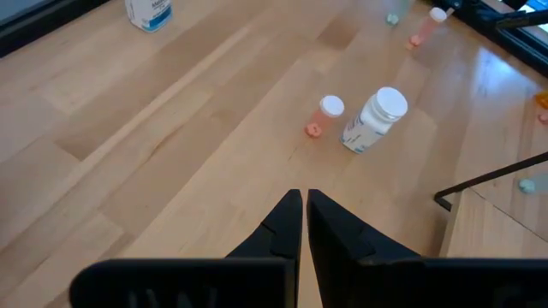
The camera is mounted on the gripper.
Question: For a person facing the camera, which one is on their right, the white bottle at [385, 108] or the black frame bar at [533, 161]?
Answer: the white bottle

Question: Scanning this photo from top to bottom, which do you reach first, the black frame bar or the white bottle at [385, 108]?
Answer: the white bottle

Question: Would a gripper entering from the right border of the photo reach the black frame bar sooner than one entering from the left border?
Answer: yes

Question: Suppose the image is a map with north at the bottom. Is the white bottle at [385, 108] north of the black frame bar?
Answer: no

